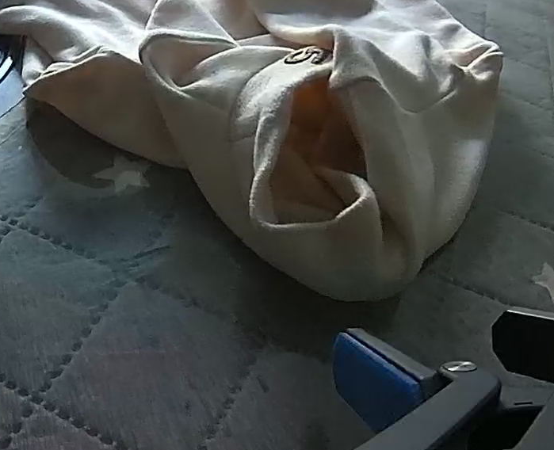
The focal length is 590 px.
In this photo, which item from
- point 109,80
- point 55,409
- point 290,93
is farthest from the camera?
point 109,80

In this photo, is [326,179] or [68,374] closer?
[68,374]

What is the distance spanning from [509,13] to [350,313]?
0.337 metres

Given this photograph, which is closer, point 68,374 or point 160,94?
point 68,374

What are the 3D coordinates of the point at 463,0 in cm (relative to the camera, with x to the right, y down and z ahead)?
(15.3, -17.0, 42.2)

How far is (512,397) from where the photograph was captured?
0.094 metres

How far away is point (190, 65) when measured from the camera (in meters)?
0.228

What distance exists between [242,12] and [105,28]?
0.082 meters

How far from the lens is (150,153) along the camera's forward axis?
0.231m

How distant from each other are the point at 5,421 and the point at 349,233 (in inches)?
4.39

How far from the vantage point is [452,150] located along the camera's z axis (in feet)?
0.801

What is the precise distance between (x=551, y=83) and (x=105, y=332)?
30.8cm

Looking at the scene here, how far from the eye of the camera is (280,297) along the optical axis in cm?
19.2

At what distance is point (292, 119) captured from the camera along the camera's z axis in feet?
0.656

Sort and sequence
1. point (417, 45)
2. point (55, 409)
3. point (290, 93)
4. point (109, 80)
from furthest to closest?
1. point (417, 45)
2. point (109, 80)
3. point (290, 93)
4. point (55, 409)

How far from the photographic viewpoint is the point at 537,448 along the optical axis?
0.074 meters

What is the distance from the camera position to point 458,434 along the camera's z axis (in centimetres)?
8.3

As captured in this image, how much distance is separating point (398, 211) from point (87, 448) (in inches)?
4.52

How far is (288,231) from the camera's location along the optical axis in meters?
0.171

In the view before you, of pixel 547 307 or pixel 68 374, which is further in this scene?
pixel 547 307

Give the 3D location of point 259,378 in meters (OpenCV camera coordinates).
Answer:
(-0.004, 0.045, 0.168)

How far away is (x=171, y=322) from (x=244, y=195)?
5.0 cm

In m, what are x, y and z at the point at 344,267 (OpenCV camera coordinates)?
(0.020, 0.013, 0.175)
